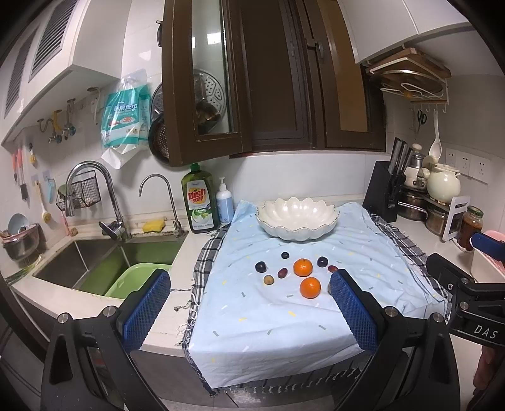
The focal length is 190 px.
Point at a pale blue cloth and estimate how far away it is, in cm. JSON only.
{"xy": [253, 330], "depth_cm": 30.4}
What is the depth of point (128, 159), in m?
0.628
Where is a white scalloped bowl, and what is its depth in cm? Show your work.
Location: (292, 220)
Opposite edges: (256, 218), (336, 220)
Apparent span = √((336 - 256)² + (220 - 218)²) = 80 px
True span ≈ 27.4 cm
Distance from the camera = focal length · true span / apparent span = 190 · 27.4 / 80 = 65.1 cm
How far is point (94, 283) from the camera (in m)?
0.509
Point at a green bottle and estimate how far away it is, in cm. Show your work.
Location: (199, 194)
Opposite edges: (184, 200), (214, 195)
Apparent span = √((214 - 184)² + (200 - 195)²) = 30 px
True span ≈ 10.9 cm
Distance from the camera = focal length · true span / apparent span = 190 · 10.9 / 30 = 69.0 cm
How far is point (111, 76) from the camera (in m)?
0.488
